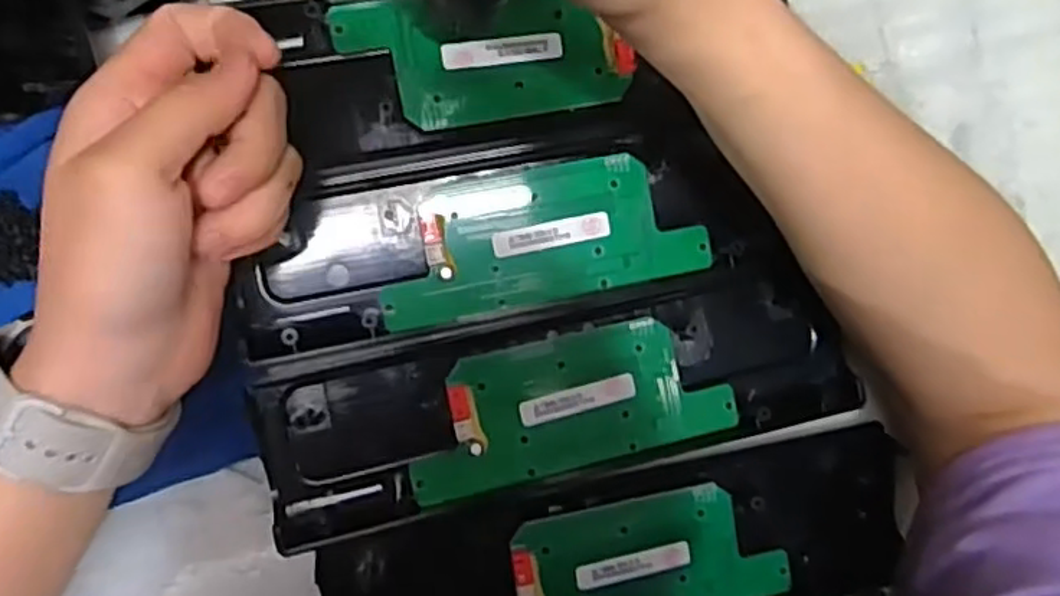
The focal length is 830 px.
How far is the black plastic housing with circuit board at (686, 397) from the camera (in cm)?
33.8
